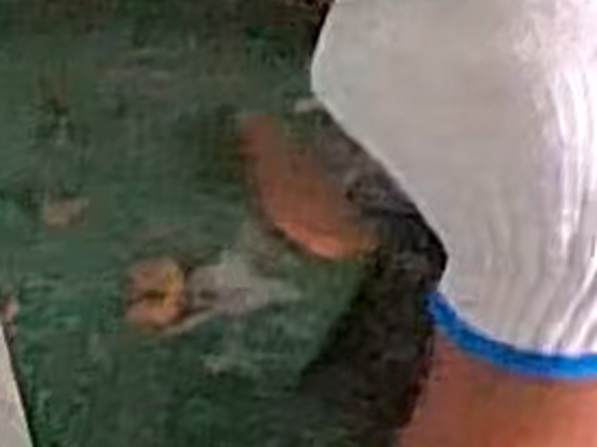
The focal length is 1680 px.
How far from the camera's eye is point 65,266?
84.1 cm

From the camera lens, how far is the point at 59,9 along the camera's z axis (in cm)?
84.1

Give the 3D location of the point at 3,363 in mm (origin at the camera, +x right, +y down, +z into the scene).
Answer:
(-149, 71, 836)

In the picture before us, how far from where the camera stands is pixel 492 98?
0.318m

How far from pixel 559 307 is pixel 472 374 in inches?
1.37

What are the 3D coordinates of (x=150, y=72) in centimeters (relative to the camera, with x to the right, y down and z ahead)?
(-7.4, -7.6, 84.0)

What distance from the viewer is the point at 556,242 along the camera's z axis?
332mm

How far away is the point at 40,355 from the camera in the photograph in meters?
0.836

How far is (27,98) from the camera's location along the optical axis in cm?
84.4

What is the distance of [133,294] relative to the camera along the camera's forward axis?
2.766 ft

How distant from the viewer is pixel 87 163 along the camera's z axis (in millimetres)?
843

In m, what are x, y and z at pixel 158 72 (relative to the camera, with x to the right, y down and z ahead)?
(-0.070, -0.076, 0.841)

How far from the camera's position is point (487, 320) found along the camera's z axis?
0.361 meters
